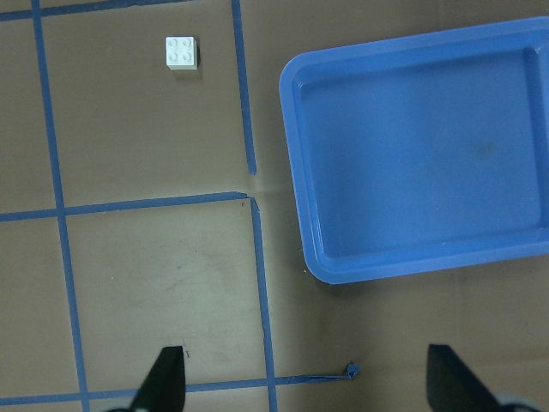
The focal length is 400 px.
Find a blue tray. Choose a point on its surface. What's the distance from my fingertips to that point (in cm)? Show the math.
Where the fingertips would meet: at (307, 349), depth ≈ 16.0 cm
Blue tray: at (416, 133), depth ≈ 48.1 cm
Forward = object depth - fingertip depth = 48.1 - 16.0 = 32.1 cm
Right of the fingertips ≈ 15.6 cm
Down from the fingertips ≈ -14.6 cm
Distance = √(forward² + right² + down²) = √(32.1² + 15.6² + (-14.6)²) = 38.6 cm
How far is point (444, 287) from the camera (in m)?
0.494
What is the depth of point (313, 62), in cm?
44.9
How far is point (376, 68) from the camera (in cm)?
47.4
